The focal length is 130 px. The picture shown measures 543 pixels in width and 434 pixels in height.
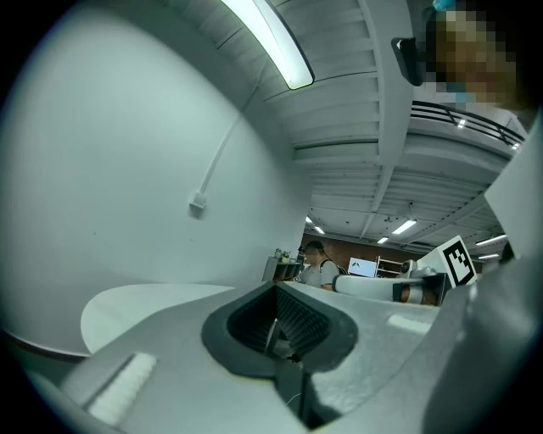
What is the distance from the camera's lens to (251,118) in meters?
0.995

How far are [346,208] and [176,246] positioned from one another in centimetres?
336.6

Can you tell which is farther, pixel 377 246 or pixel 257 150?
pixel 377 246

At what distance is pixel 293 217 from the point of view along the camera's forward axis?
1891 millimetres

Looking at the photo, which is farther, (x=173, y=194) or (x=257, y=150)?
(x=257, y=150)

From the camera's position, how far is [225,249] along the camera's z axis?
0.984 metres

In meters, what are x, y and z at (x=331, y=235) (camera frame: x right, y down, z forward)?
(2.290, 0.633, 4.638)

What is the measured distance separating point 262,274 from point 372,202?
2.552 m

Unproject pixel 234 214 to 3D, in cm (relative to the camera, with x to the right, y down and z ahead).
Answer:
(-30.4, -3.9, 102.2)

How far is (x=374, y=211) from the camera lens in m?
2.252

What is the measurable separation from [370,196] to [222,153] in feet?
8.547

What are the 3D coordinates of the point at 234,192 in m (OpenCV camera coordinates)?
(-0.298, -0.209, 0.992)

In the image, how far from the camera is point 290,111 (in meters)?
1.127

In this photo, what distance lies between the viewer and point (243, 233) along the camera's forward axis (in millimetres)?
1122

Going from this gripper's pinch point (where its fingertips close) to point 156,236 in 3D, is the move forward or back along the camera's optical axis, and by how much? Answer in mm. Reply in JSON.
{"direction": "forward", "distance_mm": 466}

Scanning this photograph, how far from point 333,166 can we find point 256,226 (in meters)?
1.532

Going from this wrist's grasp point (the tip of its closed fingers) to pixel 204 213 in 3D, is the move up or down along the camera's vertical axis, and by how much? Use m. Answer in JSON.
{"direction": "up", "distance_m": 0.092}

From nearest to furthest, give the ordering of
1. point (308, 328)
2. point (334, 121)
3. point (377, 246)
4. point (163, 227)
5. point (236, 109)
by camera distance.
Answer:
point (308, 328) → point (163, 227) → point (236, 109) → point (334, 121) → point (377, 246)

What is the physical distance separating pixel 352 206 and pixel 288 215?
1.993m

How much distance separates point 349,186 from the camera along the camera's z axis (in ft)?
7.014

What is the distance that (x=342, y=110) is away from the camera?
91.4 cm

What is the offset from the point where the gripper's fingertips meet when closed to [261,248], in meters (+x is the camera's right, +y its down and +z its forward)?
(-0.116, 0.273, 1.254)

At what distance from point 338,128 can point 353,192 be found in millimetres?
1520

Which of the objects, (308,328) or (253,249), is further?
(253,249)

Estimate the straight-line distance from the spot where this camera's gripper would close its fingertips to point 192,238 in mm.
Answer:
842

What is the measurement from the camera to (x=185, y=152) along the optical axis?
2.104 ft

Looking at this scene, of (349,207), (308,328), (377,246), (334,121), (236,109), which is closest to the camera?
(308,328)
